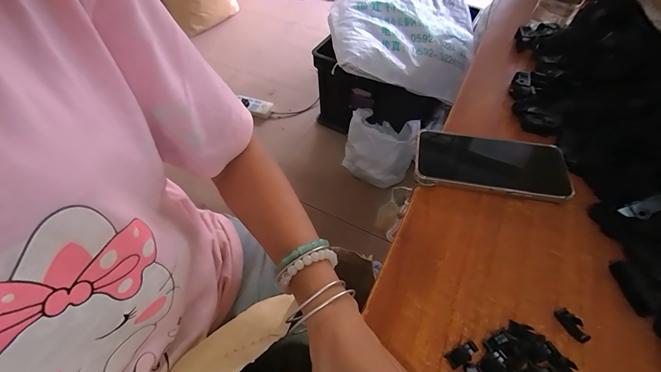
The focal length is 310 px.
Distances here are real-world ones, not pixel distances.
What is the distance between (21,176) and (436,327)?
28.5cm

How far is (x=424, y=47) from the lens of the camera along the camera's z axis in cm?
77.2

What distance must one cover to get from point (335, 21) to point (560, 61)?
50.4cm

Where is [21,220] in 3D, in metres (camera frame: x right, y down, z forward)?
(-0.124, 0.014, 0.122)

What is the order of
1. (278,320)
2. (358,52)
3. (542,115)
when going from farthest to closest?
(358,52), (542,115), (278,320)

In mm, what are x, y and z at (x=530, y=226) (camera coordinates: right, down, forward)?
(207, 42, 317)

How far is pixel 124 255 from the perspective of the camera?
17.5 cm

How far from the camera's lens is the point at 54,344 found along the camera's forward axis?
0.161m

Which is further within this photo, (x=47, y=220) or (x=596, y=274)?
(x=596, y=274)

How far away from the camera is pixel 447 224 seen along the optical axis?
0.319m

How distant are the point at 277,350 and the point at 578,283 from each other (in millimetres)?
370

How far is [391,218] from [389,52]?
0.402 meters

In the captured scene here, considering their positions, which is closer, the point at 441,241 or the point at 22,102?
the point at 22,102

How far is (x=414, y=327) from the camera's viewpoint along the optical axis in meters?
0.265

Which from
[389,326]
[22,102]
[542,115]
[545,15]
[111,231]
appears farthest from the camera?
[545,15]

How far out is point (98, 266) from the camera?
16.0 centimetres

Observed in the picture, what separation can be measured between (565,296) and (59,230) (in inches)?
14.52

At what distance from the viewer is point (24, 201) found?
0.122 meters

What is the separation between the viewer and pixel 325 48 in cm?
95.2

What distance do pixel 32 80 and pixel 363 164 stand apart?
3.134 ft

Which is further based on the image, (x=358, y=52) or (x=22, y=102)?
(x=358, y=52)

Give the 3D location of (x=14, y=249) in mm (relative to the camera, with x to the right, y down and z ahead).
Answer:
(-128, 25, 124)

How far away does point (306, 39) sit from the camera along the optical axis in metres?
1.669
